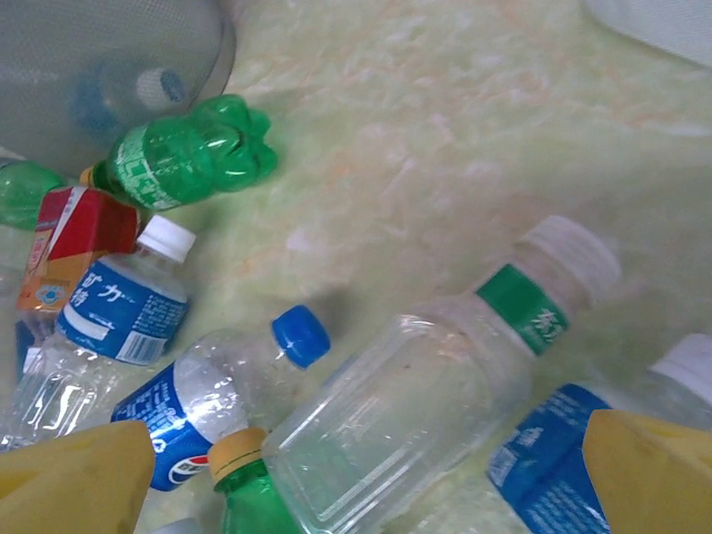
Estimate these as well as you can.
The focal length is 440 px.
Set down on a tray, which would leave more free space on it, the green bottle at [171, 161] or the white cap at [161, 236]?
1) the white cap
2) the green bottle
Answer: 1
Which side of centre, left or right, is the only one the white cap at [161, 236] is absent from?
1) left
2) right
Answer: 2
